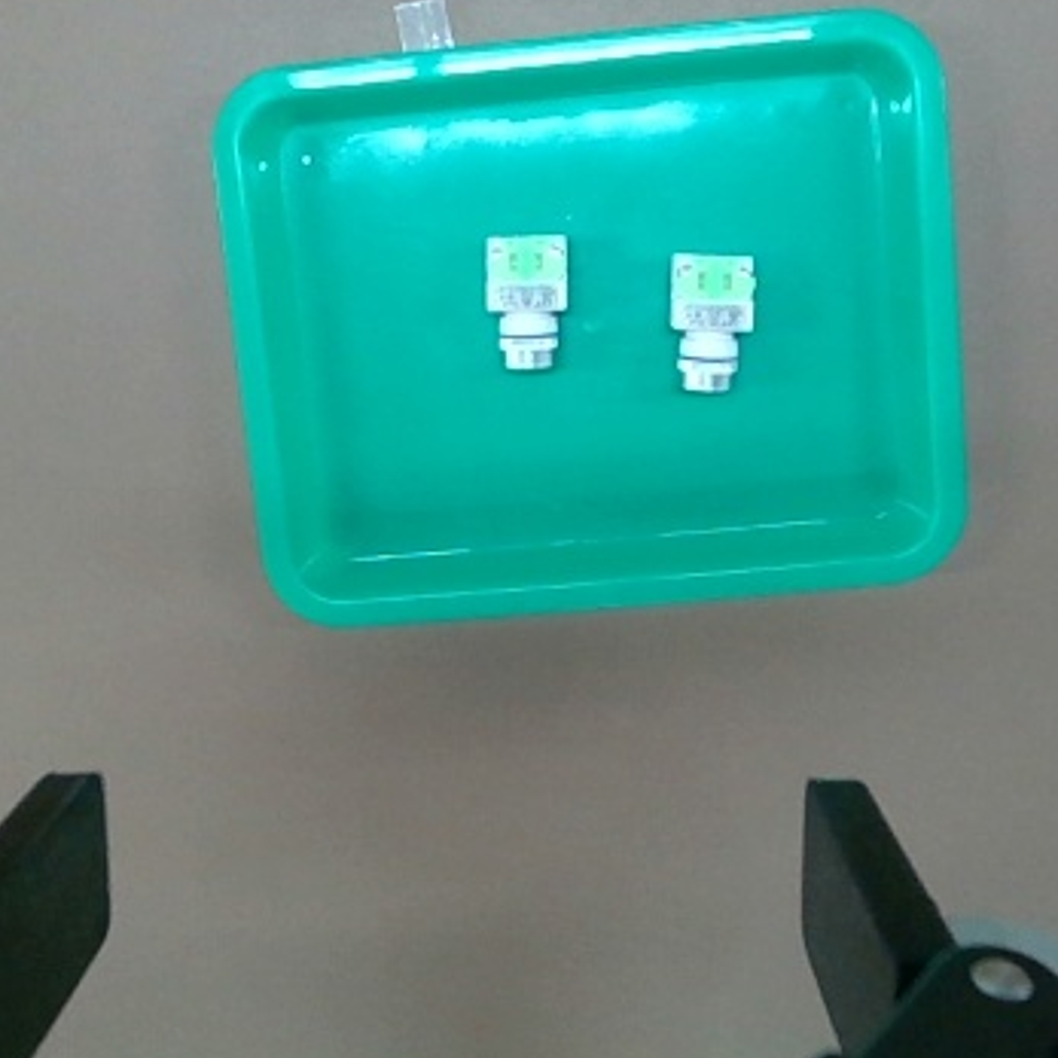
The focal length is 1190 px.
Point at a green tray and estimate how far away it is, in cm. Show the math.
Position in the image: (376, 498)
Opposite edges: (237, 354), (960, 289)
Apparent span = √((960 − 237)² + (354 − 289)²) = 726 px
Physical span ≈ 33.5 cm
Distance = focal length × physical span ÷ apparent span = 1190 × 33.5 ÷ 726 = 54.9 cm
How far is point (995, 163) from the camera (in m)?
0.557
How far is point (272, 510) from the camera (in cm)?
56.0
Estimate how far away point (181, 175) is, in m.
0.568
